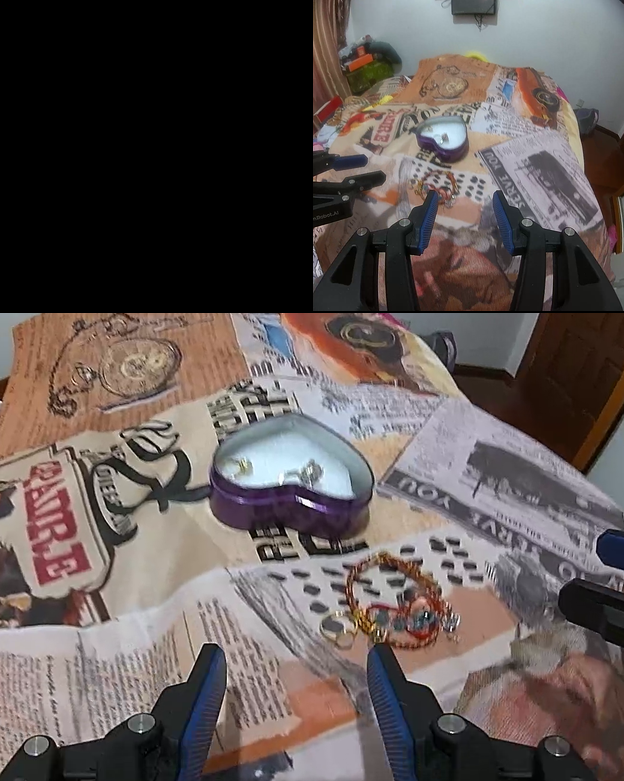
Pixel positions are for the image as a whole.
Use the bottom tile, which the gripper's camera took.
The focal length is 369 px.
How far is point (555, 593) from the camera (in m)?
0.205
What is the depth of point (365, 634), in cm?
18.0
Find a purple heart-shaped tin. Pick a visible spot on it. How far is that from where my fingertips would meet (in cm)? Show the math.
Where the fingertips would meet: at (298, 657), depth ≈ 13.1 cm
Purple heart-shaped tin: at (291, 482), depth ≈ 20.5 cm
Forward = object depth - fingertip depth = 20.5 - 13.1 = 7.4 cm
Right of the fingertips ≈ -0.4 cm
Down from the fingertips ≈ -7.9 cm
Distance = sqrt(forward^2 + right^2 + down^2) = sqrt(7.4^2 + (-0.4)^2 + (-7.9)^2) = 10.8 cm
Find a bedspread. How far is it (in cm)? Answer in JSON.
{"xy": [69, 594], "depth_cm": 19.4}
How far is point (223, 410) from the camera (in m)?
0.295
